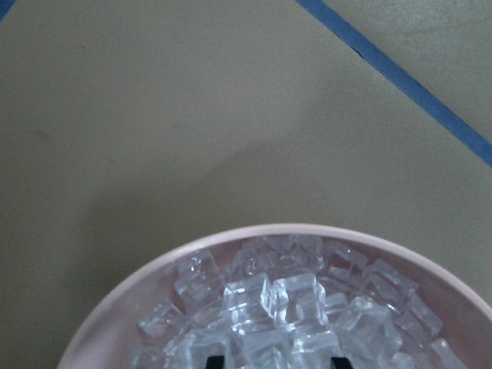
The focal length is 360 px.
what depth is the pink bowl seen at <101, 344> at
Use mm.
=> 167 millimetres
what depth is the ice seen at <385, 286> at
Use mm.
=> 177 millimetres
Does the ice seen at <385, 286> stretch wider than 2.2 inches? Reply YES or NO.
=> NO
